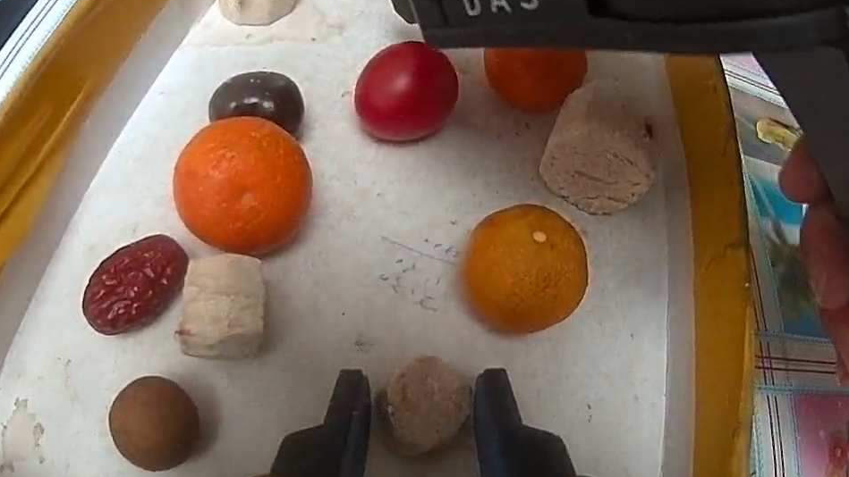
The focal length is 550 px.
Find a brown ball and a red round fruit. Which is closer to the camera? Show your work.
Brown ball: pixel (155, 422), depth ≈ 10.2 cm
Red round fruit: pixel (405, 92), depth ≈ 15.5 cm
Depths: 10.2 < 15.5
Closer: brown ball
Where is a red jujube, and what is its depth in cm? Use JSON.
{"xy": [135, 284], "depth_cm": 11.9}
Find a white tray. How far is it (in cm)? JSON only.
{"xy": [696, 166], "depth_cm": 16.3}
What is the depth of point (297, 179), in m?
0.13
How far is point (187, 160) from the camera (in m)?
0.12
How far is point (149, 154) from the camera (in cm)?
15.3
